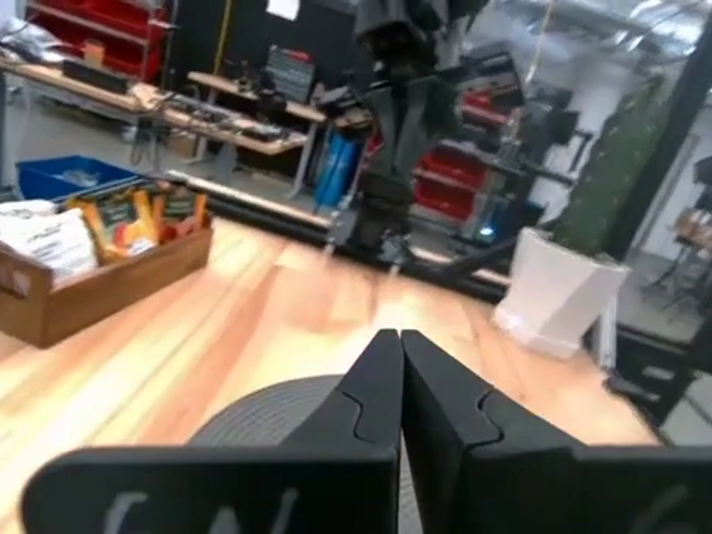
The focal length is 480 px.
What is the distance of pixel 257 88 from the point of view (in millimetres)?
4629

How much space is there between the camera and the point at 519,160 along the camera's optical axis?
4094 millimetres

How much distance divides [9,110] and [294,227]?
273.6 centimetres

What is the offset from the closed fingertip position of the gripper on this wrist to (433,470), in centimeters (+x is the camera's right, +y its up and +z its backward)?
(0.2, -1.2, 3.5)

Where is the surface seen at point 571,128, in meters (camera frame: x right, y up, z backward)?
(1.799, 1.156, -3.994)

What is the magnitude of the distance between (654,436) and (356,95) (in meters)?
0.48

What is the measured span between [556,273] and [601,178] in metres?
0.13

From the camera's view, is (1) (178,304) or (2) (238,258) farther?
(2) (238,258)

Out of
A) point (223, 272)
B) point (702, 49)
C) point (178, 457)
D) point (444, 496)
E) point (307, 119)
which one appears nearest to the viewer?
point (178, 457)

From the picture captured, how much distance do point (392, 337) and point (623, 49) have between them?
17.251 ft

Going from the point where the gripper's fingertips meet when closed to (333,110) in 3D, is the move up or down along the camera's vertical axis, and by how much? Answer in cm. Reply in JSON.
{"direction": "up", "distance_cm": 16.9}

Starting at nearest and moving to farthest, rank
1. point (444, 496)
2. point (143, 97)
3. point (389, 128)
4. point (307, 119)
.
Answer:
point (444, 496) → point (389, 128) → point (143, 97) → point (307, 119)

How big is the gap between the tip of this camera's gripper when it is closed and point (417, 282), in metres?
0.66

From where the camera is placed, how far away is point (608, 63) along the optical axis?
14.304 feet

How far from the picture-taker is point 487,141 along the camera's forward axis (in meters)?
4.20

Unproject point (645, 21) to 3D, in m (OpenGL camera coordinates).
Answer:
(2.596, 2.198, -4.273)

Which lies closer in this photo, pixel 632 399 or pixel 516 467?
pixel 516 467

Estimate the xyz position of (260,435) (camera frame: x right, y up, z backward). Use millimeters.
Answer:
(-68, -119, -339)

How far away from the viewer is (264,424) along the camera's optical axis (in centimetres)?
35.0

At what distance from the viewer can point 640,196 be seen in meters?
0.67

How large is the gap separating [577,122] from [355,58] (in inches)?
84.61

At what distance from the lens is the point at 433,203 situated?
4456 millimetres

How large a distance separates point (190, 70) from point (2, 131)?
2506mm

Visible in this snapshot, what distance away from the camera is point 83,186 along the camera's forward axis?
8.832ft

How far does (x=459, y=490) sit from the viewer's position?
0.203 ft

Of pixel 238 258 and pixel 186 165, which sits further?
pixel 186 165

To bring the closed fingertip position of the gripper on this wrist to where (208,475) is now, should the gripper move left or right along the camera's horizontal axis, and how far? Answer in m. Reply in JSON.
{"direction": "left", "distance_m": 0.021}
